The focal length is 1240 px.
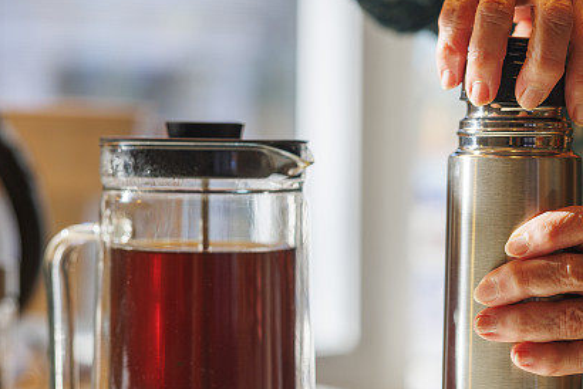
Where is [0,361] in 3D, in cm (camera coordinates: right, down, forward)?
(-23, 13, 98)

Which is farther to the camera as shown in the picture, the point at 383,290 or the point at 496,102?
the point at 383,290

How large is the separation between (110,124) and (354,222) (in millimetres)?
1381

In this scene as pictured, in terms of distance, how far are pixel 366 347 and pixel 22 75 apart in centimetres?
116

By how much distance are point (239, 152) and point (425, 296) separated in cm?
287

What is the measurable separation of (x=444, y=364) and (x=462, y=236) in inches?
2.6

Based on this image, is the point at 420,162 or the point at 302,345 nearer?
the point at 302,345

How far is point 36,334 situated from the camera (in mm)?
1566

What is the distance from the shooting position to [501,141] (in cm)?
56

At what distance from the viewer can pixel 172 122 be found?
0.64 metres

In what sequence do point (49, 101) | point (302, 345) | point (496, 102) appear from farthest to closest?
point (49, 101) > point (302, 345) > point (496, 102)

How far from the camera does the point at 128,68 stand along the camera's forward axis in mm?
3138

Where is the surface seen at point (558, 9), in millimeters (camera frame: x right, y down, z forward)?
(121, -85, 560)

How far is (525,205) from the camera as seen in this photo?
56cm

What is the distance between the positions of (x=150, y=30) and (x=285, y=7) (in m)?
0.39

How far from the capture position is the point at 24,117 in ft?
6.67

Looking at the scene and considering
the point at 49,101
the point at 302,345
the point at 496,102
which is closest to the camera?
the point at 496,102

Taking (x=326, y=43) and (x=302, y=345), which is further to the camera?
(x=326, y=43)

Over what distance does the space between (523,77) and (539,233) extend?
71 mm

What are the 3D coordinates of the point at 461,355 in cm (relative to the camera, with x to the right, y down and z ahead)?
(8, 8, 58)

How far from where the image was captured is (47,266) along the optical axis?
28.4 inches

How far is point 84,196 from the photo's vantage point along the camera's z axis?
2.13m

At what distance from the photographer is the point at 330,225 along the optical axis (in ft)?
11.1
